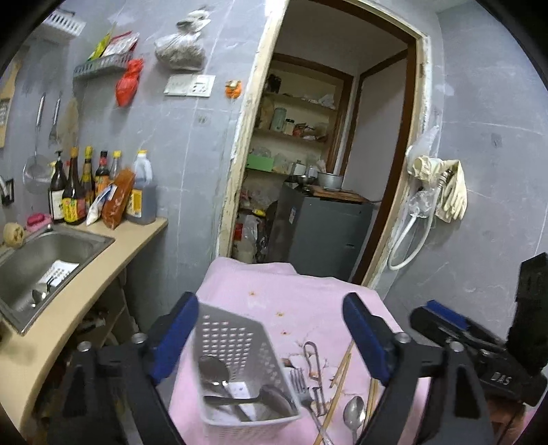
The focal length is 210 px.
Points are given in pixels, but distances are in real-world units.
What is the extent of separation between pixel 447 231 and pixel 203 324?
89.3 cm

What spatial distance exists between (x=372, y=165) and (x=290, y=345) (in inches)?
54.07

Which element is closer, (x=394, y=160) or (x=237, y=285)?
(x=237, y=285)

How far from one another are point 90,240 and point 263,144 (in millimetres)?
1756

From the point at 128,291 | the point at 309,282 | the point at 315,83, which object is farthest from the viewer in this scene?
the point at 315,83

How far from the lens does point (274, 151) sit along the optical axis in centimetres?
192.2

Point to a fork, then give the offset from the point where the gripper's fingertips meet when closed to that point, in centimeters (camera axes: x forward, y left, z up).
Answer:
(301,387), offset (13.3, -4.7, -19.3)

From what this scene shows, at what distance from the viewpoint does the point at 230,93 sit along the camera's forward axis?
0.567m

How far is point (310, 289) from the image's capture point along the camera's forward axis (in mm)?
501

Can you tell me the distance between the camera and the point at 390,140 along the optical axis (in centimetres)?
108.6

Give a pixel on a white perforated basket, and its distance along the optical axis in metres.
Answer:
(240, 359), 0.227 metres

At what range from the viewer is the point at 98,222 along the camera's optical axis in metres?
0.560

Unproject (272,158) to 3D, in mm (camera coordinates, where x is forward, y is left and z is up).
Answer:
(1757, -7, 703)

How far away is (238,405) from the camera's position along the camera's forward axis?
0.214 metres

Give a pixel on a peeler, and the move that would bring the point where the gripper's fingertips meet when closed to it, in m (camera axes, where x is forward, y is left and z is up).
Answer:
[315,363], offset (0.181, -0.076, -0.179)

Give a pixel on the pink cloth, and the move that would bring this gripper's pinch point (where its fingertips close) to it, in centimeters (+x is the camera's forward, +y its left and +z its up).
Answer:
(308, 308), offset (31.0, -8.2, -11.8)

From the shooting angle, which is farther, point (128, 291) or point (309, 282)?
point (128, 291)

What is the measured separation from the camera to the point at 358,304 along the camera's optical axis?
9.5 centimetres

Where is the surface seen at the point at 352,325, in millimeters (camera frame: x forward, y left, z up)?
(94, -41, -43)

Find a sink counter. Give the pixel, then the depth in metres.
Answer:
(103, 260), 0.401 metres

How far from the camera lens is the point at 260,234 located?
5.914ft

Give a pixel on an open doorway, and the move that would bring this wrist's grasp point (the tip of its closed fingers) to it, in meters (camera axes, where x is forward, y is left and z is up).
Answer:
[325,154], offset (1.777, -0.536, 0.863)

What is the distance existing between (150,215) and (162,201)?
7.8 cm
